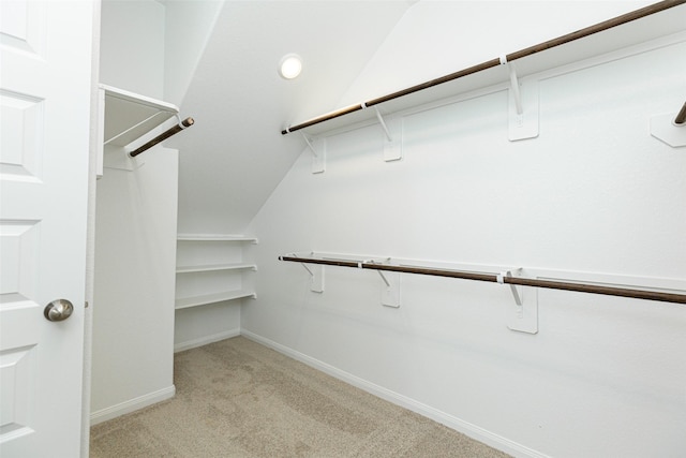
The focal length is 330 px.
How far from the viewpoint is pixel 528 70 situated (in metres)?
1.52

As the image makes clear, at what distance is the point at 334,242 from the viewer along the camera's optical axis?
2439mm

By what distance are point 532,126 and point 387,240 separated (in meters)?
0.99

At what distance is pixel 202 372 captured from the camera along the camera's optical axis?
2.43 metres

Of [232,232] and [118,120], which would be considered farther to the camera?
[232,232]

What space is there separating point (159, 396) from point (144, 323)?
1.53 ft

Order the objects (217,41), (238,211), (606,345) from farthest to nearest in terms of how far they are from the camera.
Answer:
(238,211) → (217,41) → (606,345)

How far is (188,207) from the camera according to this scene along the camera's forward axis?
2703 mm

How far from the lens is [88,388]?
105 centimetres

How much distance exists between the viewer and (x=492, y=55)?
66.6 inches

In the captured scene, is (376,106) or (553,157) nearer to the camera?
(553,157)

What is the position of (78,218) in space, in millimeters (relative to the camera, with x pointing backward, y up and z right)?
(-1012, 33, -802)

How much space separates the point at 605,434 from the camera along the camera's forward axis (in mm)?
1365

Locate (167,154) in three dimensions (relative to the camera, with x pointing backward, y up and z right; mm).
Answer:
(-2084, 462, -1095)

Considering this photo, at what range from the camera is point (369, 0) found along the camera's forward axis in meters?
1.92

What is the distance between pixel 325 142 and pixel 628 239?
1865 mm

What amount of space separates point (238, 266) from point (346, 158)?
1.45m

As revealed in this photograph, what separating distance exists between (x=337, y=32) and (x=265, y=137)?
861 millimetres

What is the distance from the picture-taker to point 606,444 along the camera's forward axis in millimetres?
1362

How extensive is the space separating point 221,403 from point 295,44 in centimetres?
219

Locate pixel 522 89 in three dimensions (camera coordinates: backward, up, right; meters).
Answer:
(-1.59, 0.66, 0.86)

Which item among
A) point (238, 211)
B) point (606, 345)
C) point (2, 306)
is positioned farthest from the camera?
point (238, 211)
